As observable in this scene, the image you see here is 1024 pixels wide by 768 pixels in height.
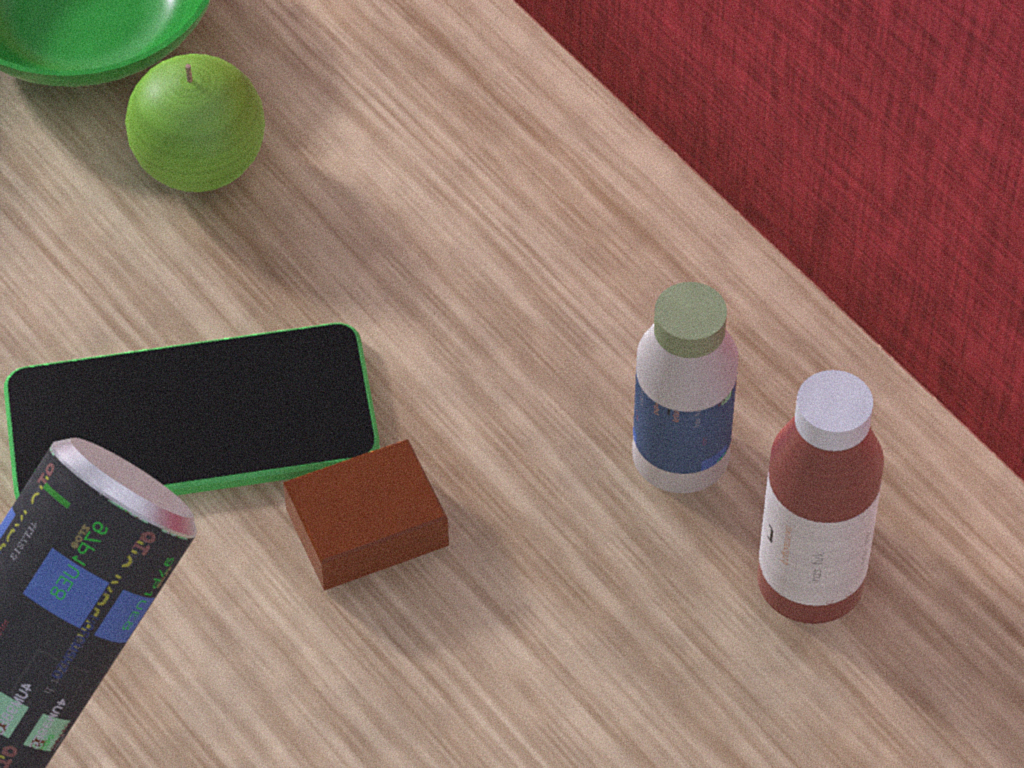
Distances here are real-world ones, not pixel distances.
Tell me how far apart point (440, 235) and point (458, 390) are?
0.09m

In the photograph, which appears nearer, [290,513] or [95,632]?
[95,632]

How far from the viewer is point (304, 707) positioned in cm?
132.6

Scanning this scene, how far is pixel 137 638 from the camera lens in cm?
134.6

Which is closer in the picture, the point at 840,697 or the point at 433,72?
the point at 840,697

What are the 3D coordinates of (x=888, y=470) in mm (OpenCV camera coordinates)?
(165, 38, 1395)

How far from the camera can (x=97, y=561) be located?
38.17 inches

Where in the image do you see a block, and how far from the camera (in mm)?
(366, 514), 1354 mm

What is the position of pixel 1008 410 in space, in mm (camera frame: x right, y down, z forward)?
(273, 15, 1751)

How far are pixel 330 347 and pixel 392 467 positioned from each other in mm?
83

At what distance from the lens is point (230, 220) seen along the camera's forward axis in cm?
147.8

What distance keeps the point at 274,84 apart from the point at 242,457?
0.731ft

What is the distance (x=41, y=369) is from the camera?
1.42 m

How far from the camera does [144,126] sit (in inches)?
57.10

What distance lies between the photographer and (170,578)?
1364 millimetres

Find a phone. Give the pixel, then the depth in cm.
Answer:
(203, 408), 140.6 cm

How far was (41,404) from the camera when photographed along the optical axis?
1407mm

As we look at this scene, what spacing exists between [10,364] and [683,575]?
320 mm
